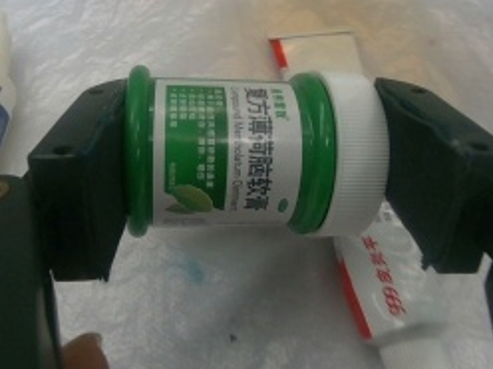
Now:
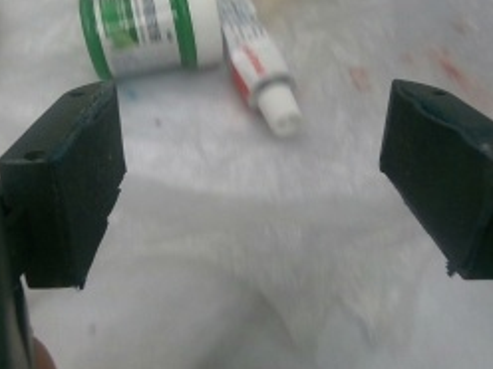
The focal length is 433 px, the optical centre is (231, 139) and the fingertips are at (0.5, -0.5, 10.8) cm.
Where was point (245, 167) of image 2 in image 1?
out of view
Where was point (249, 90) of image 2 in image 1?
[372, 334]
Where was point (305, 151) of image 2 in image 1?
out of view
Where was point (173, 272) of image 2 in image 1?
out of view
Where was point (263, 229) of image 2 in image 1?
out of view
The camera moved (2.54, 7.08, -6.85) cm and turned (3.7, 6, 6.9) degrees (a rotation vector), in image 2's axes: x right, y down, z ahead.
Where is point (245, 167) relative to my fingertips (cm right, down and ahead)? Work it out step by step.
Same point in image 1: out of view, so can't triangulate
Depth by eye: about 17.3 cm
Right of the camera = (x - centre x) * depth / focal length = (245 - 231) * 17.3 / 433 = 0.6 cm
Down from the camera = (y - centre y) * depth / focal length = (167 - 139) * 17.3 / 433 = 1.1 cm
From the fingertips = (right, down, depth) - fingertips = (0.6, 1.1, 17.3) - (0.5, -0.5, 10.8) = (0.1, 1.6, 6.5) cm
Between the fingers? no
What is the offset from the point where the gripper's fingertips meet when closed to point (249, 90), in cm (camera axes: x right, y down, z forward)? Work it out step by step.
Same point in image 1: (372, 334)
Lens distortion: small
With the camera's turn undone = (372, 334) rotated by (-3.7, -6, -6.9) degrees = (351, 346)
Parallax in y = 346 - 90 = 256 px
Pixels from centre = 346 - 139 = 207 px
Depth = (focal length * move down - pixels from centre * move ahead) / parallax = (433 * 7.08 - 207 * (-6.85)) / 256 = (3065.64 - (-1417.95)) / 256 = 4483.59 / 256 = 17.5 cm
Right of the camera = (x - centre x) * depth / focal length = (249 - 231) * 17.5 / 433 = 0.7 cm
Down from the camera = (y - centre y) * depth / focal length = (90 - 139) * 17.5 / 433 = -2.0 cm
From the fingertips = (right, down, depth) - fingertips = (0.7, -2.0, 17.5) - (0.5, -0.5, 10.8) = (0.2, -1.5, 6.7) cm
Between the fingers? no
